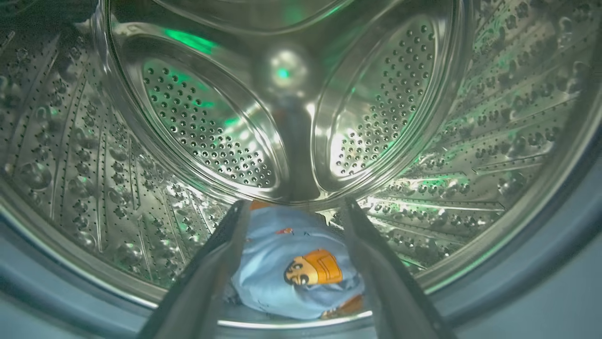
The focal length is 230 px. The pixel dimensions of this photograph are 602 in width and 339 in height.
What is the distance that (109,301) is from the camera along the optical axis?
0.145m

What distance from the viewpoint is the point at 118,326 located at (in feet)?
0.452

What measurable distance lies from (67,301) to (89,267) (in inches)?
0.99

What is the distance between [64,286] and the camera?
0.130m

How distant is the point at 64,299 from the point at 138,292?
1.67 inches

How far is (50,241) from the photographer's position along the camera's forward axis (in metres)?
0.137

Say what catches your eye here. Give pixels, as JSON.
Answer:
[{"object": "steel drum", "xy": [206, 122]}, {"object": "clothes", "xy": [291, 268]}]

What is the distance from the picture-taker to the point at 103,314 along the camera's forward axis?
0.138m

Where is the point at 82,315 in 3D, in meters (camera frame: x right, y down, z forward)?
(-0.131, 0.091, 0.129)

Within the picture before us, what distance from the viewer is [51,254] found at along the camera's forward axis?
13.4 cm

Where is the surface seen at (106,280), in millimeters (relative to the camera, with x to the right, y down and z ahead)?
(-134, 80, 152)

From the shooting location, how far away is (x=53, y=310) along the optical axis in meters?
0.118

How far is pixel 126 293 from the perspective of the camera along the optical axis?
15.4cm

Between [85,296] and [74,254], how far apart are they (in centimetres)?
3.0
